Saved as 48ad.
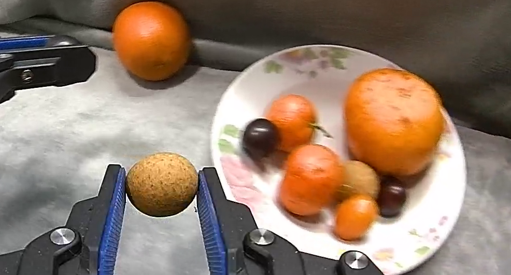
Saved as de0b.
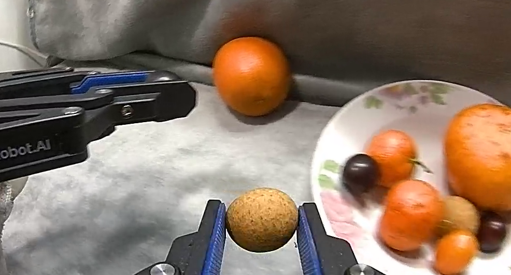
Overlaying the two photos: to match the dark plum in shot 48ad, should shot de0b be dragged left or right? left
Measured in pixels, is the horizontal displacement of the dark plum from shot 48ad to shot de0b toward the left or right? right
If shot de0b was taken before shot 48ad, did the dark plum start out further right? yes
